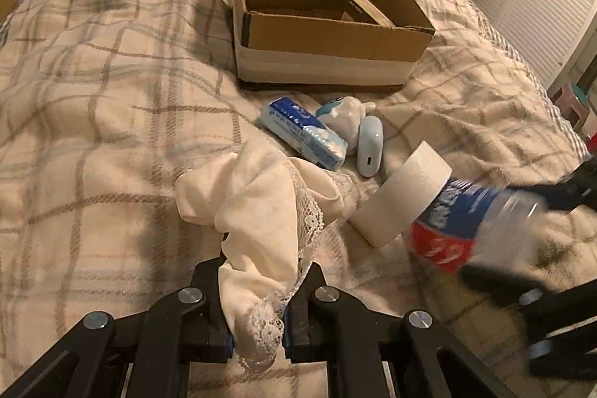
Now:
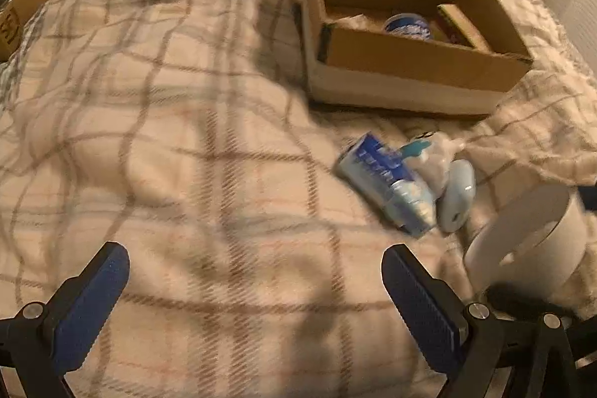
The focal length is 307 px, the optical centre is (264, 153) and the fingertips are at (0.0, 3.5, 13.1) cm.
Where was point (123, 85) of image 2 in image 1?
[87, 67]
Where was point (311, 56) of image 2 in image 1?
[238, 44]
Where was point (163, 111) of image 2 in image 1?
[120, 83]
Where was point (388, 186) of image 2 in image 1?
[300, 130]
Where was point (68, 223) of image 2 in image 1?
[44, 165]
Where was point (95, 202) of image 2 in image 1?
[67, 146]
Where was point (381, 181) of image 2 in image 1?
[293, 126]
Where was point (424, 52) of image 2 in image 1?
[329, 29]
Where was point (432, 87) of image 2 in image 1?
[342, 61]
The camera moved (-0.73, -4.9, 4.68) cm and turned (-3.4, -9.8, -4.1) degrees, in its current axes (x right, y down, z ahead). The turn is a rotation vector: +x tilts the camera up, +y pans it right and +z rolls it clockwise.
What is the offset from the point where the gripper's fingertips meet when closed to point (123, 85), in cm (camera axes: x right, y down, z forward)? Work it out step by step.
Same point in image 1: (87, 67)
Lens distortion: too large to triangulate
Depth ≈ 19.0 cm
Right of the camera ≈ -9.6 cm
Down from the camera ≈ -4.6 cm
Offset = (right, down, depth) − fingertips = (-9.6, -4.6, 19.0) − (0.0, 3.5, 13.1) = (-9.6, -8.1, 5.9) cm
Would the fingertips close on that exact spot? no
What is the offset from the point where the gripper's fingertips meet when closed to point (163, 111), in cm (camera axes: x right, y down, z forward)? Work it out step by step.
Same point in image 1: (120, 83)
Lens distortion: too large to triangulate
Depth ≈ 17.9 cm
Right of the camera ≈ -6.2 cm
Down from the camera ≈ -2.6 cm
Offset = (right, down, depth) − fingertips = (-6.2, -2.6, 17.9) − (0.0, 3.5, 13.1) = (-6.2, -6.1, 4.8) cm
Would the fingertips close on that exact spot? no
